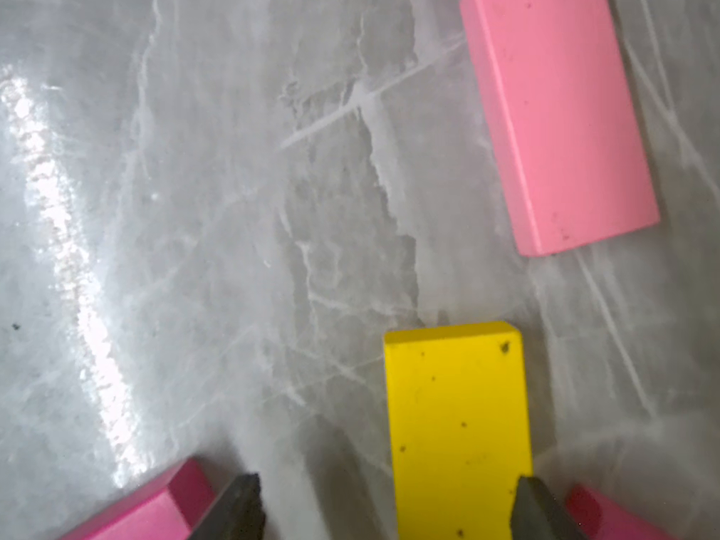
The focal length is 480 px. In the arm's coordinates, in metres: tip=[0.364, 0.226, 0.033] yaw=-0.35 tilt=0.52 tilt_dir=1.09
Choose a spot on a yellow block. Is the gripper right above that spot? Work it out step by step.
Yellow block: at (456, 434)
Going straight down, the gripper lands at: (388, 487)
Error right in the picture ≈ 0.015 m
Error up in the picture ≈ 0.011 m
Picture right, in the arm's axes = (cos(yaw), sin(yaw)) = (cos(-0.35), sin(-0.35)) = (0.939, -0.343)
Picture up, in the arm's axes = (-sin(yaw), cos(yaw)) = (0.343, 0.939)
Move = error right × picture right + error up × picture up = 0.015 × (0.939, -0.343) + 0.011 × (0.343, 0.939) = (0.018, 0.005) m
New position = tip + move = (0.364, 0.226) + (0.018, 0.005) = (0.382, 0.231) m
Distance to move = √(0.018² + 0.005²) = 0.019 m
Lined up (within 0.02 m)? 0.019 < 0.02, so yes
